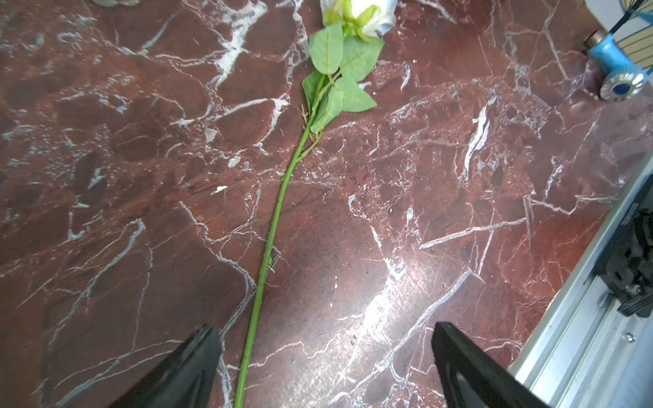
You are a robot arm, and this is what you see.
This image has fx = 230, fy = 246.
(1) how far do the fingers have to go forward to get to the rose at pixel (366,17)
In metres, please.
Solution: 0.212 metres
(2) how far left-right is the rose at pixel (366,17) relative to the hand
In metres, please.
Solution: right by 0.039 metres
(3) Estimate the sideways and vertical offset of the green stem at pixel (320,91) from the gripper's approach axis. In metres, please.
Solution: left by 0.005 metres, up by 0.078 metres
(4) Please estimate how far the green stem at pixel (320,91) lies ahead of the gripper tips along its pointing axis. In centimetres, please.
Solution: 19.2 centimetres
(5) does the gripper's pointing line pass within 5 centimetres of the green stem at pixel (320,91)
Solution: no
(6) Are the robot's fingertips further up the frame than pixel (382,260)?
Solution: no
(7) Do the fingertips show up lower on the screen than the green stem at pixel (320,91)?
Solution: yes
